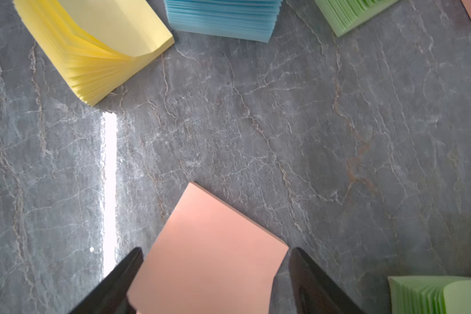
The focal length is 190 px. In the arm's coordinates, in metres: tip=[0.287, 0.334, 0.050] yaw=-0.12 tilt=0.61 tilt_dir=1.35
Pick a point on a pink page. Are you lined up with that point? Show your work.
Pink page: pixel (224, 249)
Going straight down, the gripper lands at: (213, 243)
Gap right in the image: about 0.007 m
Gap up in the image: about -0.003 m
Image right, in the arm's axes = (cos(yaw), sin(yaw)) = (cos(-0.12), sin(-0.12)) = (0.993, -0.120)
Image up, in the arm's axes = (-sin(yaw), cos(yaw)) = (0.120, 0.993)
Move = gap right * image right + gap up * image up = 0.007 * (0.993, -0.120) + (-0.003) * (0.120, 0.993) = (0.007, -0.004) m
New position = tip + move = (0.287, 0.334) + (0.007, -0.004) = (0.294, 0.330) m
Distance to move = sqrt(0.007^2 + (-0.004)^2) = 0.008 m
Lined up (within 0.02 m)? 0.008 < 0.02, so yes
